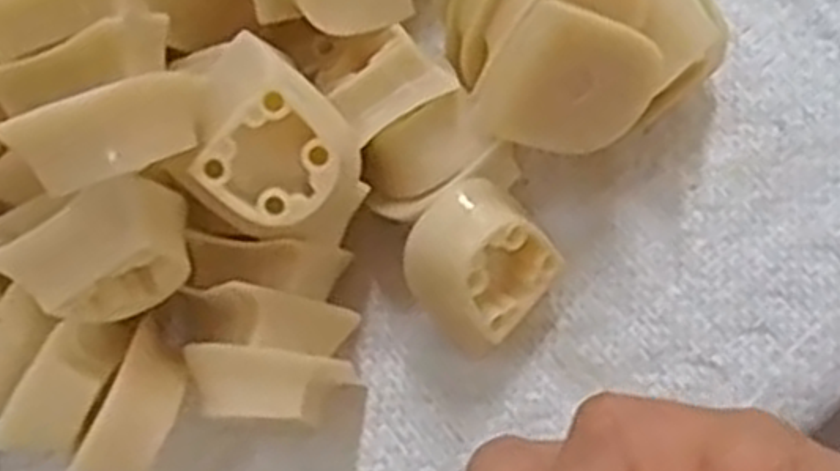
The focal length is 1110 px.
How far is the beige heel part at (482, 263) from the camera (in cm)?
30.3
